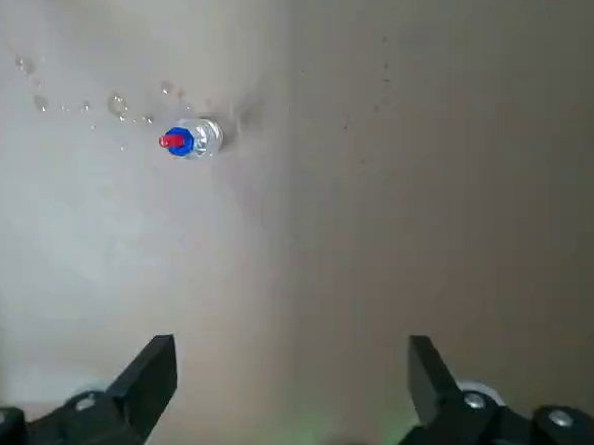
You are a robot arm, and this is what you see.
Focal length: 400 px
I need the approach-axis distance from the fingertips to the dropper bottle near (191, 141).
Still 34.1 cm.
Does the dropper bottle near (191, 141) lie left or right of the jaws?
Easy: left.
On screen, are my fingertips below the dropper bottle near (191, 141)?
Yes.
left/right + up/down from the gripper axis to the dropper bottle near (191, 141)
It's 14.8 cm left and 9.1 cm up in the gripper's frame.
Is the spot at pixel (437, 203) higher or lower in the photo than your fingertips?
In the photo, the spot at pixel (437, 203) appears higher than the fingertips.
